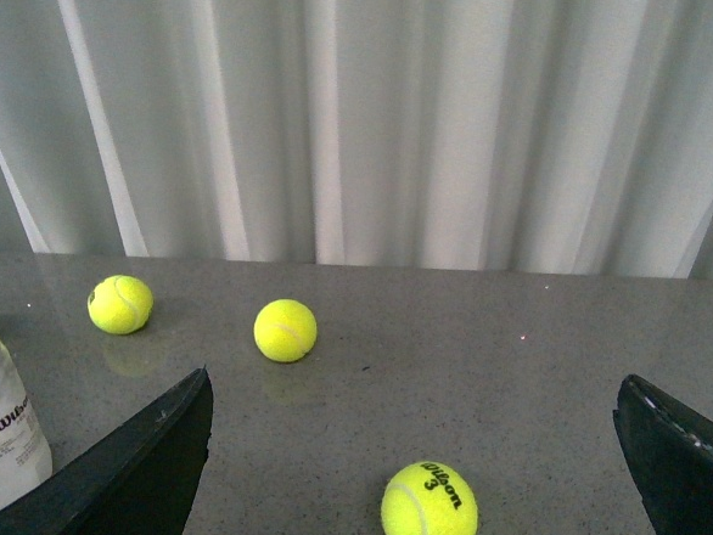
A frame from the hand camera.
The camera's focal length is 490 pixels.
> Would you say the spot at pixel column 403, row 123 or the ball @ column 428, row 511 is farther from the camera?
the spot at pixel column 403, row 123
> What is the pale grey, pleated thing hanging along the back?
A curtain
> Find the distance between the spot at pixel column 510, row 221 and the camera. Report lengths in millimeters. No need to be exact.
710 mm
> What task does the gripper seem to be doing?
It seems to be getting ready to pick up tennis balls, perhaps to put them in a container.
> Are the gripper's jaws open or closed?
The jaws are wide open, with nothing held between them.
